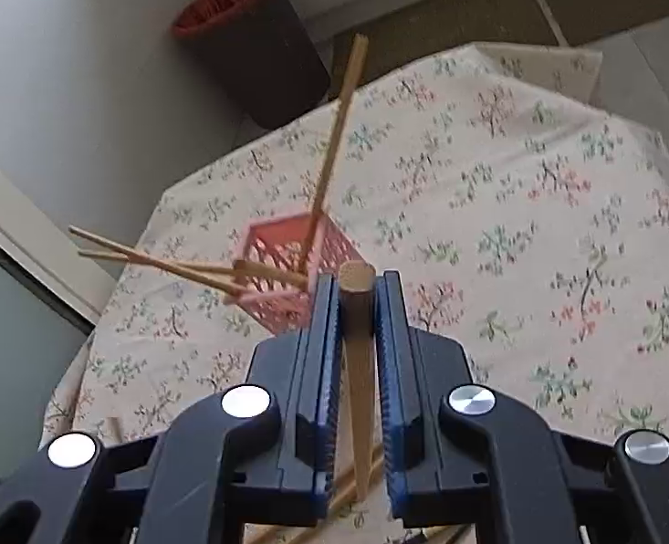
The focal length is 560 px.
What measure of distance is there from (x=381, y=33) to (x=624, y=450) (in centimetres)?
130.6

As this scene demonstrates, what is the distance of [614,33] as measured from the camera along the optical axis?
86.6 cm

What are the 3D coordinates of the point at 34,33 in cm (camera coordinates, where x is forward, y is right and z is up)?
(76.5, -50.1, 36.3)

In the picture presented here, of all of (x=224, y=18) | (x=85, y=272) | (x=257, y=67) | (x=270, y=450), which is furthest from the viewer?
(x=257, y=67)

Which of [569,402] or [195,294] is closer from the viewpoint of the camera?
[569,402]

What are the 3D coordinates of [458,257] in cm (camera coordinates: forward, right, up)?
(45.6, 10.1, 1.0)

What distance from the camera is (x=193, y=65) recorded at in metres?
1.176

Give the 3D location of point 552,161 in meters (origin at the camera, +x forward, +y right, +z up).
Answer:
(0.457, 0.190, 0.092)

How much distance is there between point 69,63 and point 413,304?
0.745 m

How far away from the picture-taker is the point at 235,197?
65.2 cm

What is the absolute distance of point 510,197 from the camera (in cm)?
46.1

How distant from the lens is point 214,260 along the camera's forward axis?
0.613 m

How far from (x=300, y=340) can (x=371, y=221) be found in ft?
1.426

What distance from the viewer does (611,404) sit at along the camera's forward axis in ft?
1.072

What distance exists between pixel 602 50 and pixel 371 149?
58.0 centimetres

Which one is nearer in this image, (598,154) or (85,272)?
(598,154)

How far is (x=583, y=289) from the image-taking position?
0.380 m

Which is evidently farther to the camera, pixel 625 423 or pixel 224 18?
pixel 224 18

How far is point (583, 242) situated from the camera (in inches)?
15.77

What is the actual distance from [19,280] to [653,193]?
65.3cm

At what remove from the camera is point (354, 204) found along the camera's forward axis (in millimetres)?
551

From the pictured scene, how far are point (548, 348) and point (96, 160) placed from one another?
0.781m

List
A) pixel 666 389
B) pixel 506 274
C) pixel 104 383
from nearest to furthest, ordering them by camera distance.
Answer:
1. pixel 666 389
2. pixel 506 274
3. pixel 104 383
